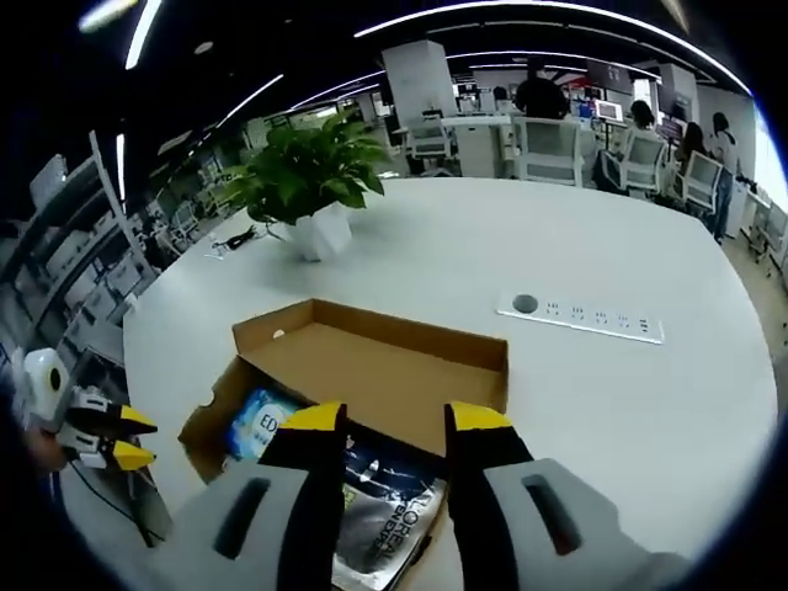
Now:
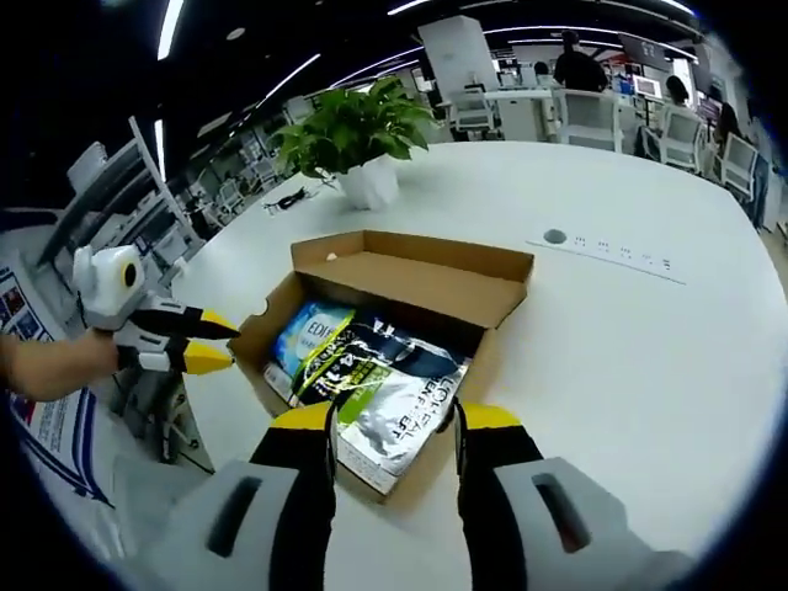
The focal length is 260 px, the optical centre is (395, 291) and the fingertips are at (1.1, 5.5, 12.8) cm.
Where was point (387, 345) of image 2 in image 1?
[348, 460]
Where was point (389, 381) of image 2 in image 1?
[355, 503]
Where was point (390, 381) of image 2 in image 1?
[357, 503]
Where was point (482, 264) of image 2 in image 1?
[448, 350]
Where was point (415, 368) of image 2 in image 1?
[381, 491]
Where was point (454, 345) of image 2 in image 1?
[419, 463]
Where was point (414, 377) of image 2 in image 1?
[381, 500]
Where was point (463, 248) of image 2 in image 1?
[425, 330]
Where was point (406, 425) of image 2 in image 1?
[380, 547]
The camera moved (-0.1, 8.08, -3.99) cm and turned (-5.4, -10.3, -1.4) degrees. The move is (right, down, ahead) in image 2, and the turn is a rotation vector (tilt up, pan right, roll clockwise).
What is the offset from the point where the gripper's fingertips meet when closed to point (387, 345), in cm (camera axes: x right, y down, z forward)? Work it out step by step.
Match in image 1: (348, 460)
Lens distortion: too large to triangulate
Depth ≈ 25.1 cm
Right of the camera = (x - centre x) * depth / focal length = (387 - 395) * 25.1 / 260 = -0.8 cm
Down from the camera = (y - centre y) * depth / focal length = (345 - 291) * 25.1 / 260 = 5.2 cm
From the fingertips = (right, down, depth) - fingertips = (-0.8, 5.2, 25.1) - (1.1, 5.5, 12.8) = (-1.9, -0.3, 12.3) cm
Between the fingers? no
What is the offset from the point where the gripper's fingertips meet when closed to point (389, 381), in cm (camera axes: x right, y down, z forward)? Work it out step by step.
Match in image 1: (355, 503)
Lens distortion: too large to triangulate
Depth ≈ 21.9 cm
Right of the camera ≈ -0.6 cm
Down from the camera ≈ 7.9 cm
From the fingertips = (right, down, depth) - fingertips = (-0.6, 7.9, 21.9) - (1.1, 5.5, 12.8) = (-1.7, 2.4, 9.1) cm
Between the fingers? no
